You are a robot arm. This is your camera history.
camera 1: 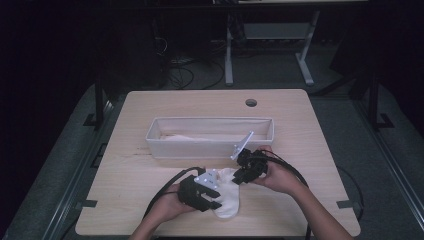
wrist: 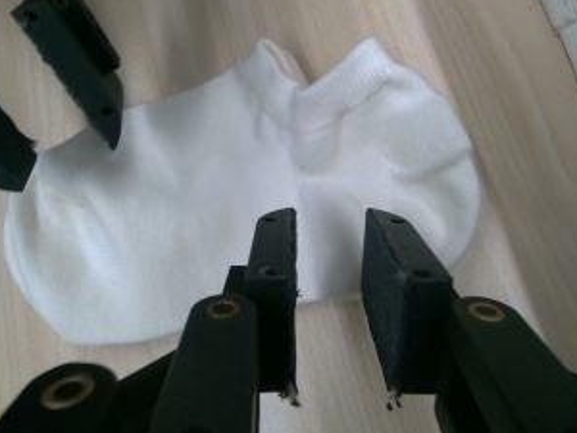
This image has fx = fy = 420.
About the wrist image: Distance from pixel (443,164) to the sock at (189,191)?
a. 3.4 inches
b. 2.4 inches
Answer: a.
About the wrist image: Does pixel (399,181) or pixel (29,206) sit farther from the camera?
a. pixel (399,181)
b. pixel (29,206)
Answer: b.
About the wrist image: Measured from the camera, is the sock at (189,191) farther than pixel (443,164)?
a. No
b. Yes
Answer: b.
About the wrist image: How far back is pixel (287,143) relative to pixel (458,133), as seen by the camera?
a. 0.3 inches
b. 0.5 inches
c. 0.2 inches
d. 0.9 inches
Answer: d.
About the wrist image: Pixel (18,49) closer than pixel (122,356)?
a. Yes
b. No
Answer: b.
